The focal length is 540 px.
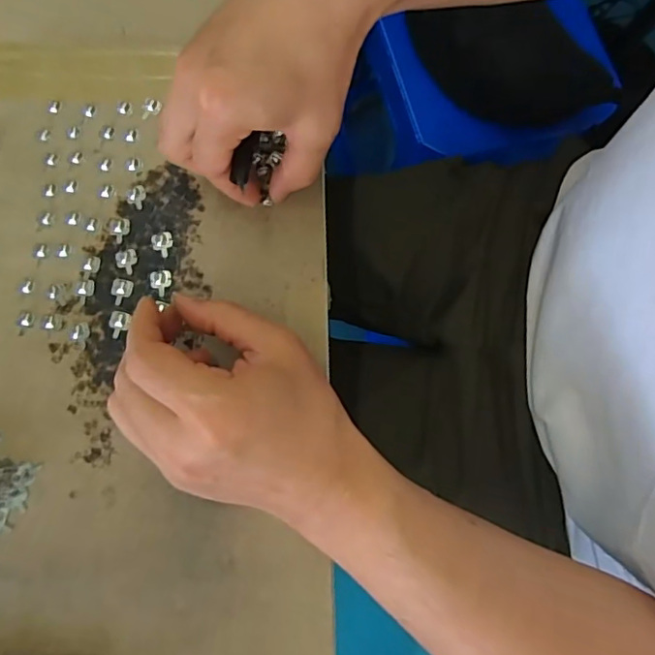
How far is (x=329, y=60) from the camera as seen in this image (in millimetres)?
260

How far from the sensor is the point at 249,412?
0.815 feet

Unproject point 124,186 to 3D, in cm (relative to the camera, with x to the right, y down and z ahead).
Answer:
(-13.3, -9.2, 33.8)

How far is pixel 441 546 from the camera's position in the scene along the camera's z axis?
281 millimetres

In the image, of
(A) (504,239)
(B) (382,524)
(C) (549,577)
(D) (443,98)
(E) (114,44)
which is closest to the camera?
(B) (382,524)

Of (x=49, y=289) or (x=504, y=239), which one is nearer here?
(x=49, y=289)

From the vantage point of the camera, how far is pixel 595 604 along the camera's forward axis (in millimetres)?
299

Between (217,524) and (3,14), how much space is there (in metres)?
0.37

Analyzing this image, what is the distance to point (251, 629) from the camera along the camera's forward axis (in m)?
0.32

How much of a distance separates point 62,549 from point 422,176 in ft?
1.31

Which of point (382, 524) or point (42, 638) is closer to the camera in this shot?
point (382, 524)

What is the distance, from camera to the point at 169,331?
0.30 m

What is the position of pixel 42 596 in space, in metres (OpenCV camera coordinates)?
(-0.158, 0.146, 0.314)

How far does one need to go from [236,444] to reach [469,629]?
0.474ft

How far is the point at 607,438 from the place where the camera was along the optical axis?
349 mm

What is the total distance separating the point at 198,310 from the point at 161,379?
5.7 cm

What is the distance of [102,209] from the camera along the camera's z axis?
336mm

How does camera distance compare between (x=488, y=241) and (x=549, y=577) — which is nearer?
(x=549, y=577)

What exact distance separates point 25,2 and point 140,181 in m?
0.16

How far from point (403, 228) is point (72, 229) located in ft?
0.86

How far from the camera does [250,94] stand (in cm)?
24.5

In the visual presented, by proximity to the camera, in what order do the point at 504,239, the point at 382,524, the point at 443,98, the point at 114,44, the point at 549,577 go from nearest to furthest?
the point at 382,524, the point at 549,577, the point at 114,44, the point at 504,239, the point at 443,98

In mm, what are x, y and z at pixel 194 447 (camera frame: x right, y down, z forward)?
(-59, 51, 246)
